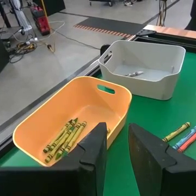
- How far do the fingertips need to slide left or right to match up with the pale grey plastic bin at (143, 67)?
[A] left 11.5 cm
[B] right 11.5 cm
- [B] right 11.5 cm
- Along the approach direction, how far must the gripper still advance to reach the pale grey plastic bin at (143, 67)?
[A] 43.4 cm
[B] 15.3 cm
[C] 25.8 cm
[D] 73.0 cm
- [A] 43.4 cm
